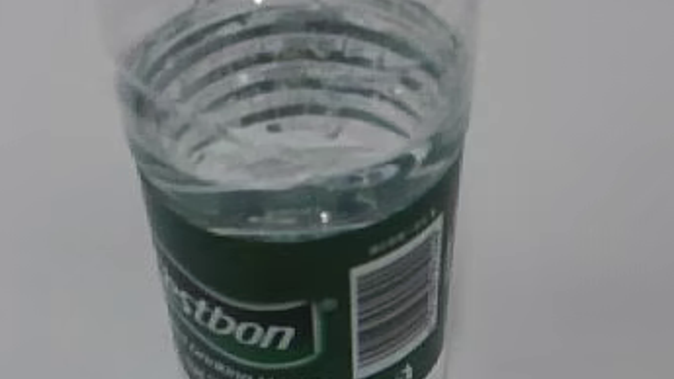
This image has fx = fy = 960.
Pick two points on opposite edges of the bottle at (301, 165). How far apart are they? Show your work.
True size ≈ 5.4 cm
Endpoints: (137, 165), (460, 165)
Size in the image = 460 - 137 = 323 px
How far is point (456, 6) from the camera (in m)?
0.340
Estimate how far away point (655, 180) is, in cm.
27.0
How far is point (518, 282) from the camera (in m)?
0.246
